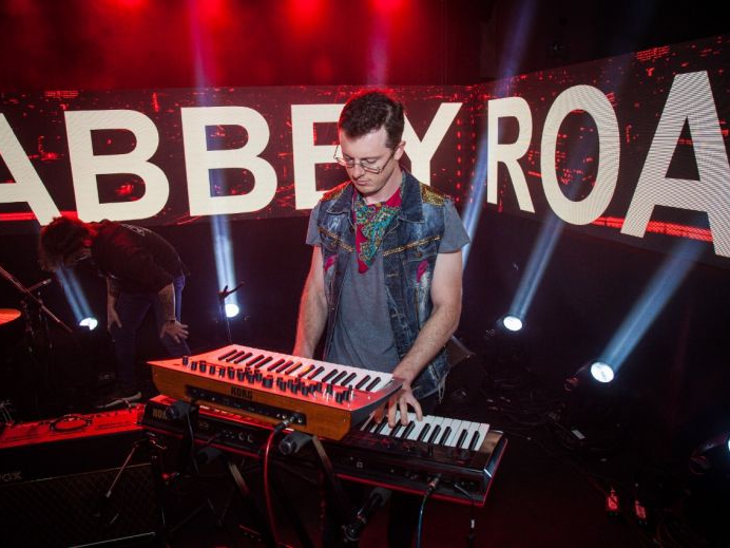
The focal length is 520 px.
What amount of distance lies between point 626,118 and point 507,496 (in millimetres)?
2686

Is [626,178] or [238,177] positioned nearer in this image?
[626,178]

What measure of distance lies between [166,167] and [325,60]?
2069 mm

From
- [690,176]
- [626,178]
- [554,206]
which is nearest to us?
[690,176]

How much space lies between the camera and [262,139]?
18.3 ft

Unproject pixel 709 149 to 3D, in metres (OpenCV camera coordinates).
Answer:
(1.95, -0.70, 2.98)

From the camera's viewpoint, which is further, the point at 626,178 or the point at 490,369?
the point at 490,369

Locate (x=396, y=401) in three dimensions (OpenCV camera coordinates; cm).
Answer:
(10, 42, 171)

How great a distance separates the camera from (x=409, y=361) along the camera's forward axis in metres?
1.93

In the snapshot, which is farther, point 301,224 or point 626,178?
point 301,224

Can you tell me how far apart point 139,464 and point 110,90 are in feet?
12.6

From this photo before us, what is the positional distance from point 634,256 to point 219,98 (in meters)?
4.14

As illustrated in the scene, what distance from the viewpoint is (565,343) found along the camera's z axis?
469 cm

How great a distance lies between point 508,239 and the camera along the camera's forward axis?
18.1 ft

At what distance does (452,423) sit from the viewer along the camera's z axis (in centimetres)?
190

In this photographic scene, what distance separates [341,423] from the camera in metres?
1.56

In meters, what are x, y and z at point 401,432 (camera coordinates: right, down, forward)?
(0.13, 0.56, 1.84)

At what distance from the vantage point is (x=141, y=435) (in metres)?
2.83

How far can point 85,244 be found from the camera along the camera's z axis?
13.3 feet

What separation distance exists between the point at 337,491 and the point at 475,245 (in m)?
4.98

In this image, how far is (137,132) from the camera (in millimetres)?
5229

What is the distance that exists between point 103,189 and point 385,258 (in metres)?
4.20

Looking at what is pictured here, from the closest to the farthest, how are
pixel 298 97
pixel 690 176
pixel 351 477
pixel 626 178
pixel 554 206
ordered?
pixel 351 477 < pixel 690 176 < pixel 626 178 < pixel 554 206 < pixel 298 97
